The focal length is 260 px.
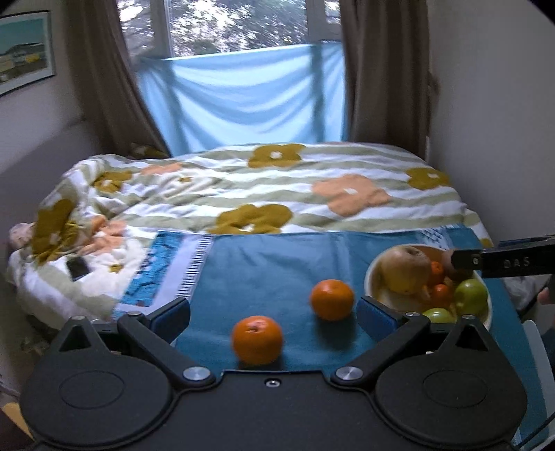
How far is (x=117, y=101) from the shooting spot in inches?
52.59

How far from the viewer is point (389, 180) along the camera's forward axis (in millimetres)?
1014

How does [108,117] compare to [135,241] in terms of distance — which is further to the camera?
[108,117]

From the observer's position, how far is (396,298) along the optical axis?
34.2cm

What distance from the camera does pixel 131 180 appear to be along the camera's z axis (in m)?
1.167

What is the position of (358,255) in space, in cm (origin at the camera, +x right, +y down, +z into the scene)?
(14.8, 2.7, 43.2)

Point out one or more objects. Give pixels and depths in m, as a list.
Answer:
- big brownish-yellow fruit (405,270): 0.316 m
- cream bowl (370,278): 0.344 m
- blue cloth (271,264): 0.437 m
- flowered duvet (264,187): 1.037 m
- dark phone (77,267): 0.756 m

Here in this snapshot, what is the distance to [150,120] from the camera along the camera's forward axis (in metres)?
1.499

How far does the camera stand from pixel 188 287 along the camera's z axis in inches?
16.12

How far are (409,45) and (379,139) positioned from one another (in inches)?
26.19

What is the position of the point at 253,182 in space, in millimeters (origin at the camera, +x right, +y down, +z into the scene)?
(-87, -250, 1093)

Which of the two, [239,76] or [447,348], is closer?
[447,348]

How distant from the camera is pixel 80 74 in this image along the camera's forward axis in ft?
3.649

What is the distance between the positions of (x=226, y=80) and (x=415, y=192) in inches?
51.14

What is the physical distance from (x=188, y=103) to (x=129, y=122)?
1.462 ft

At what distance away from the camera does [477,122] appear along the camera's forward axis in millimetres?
809

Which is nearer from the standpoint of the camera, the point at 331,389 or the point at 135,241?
the point at 331,389

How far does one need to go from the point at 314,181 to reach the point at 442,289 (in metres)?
0.803
